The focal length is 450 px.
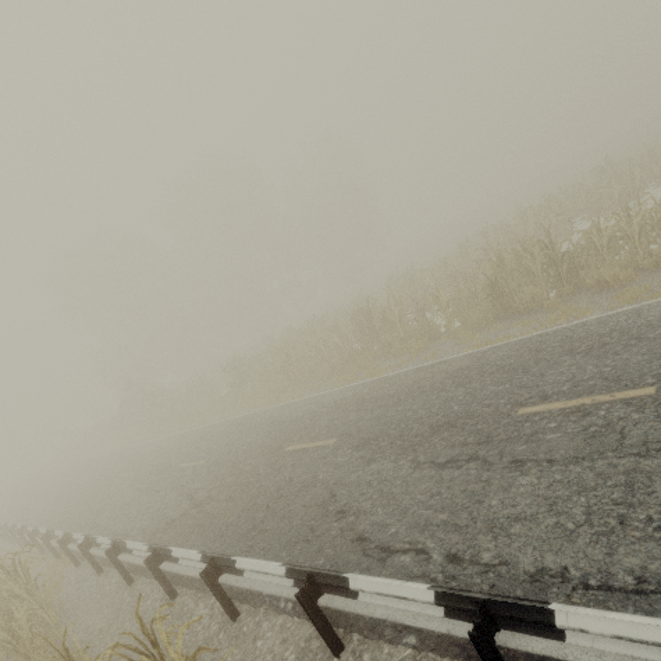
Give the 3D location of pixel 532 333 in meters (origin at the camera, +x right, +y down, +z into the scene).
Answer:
(4.54, 0.10, 10.12)

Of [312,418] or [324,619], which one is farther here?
[312,418]

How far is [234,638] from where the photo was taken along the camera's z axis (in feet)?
18.0

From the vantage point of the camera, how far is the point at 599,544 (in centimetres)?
393

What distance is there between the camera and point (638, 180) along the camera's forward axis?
19.2 metres

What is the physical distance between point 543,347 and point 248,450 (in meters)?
7.96

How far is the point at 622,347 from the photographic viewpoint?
7.10m

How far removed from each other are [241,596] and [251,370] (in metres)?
15.9

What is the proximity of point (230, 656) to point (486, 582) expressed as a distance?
3.40 metres

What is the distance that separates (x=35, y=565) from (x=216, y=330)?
33.8 m

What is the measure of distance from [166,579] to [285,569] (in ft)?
11.6

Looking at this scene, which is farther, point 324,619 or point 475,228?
point 475,228

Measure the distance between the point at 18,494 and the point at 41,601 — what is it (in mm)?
29754

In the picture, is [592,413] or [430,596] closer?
[430,596]

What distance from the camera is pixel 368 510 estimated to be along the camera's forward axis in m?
6.37

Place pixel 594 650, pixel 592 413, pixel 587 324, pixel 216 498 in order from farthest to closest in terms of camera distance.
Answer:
pixel 216 498, pixel 587 324, pixel 592 413, pixel 594 650

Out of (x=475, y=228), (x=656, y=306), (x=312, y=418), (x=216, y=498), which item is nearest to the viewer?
(x=656, y=306)

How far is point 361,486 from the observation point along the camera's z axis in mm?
7092

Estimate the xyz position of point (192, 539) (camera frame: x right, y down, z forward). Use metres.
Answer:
(-2.81, 4.25, 8.66)
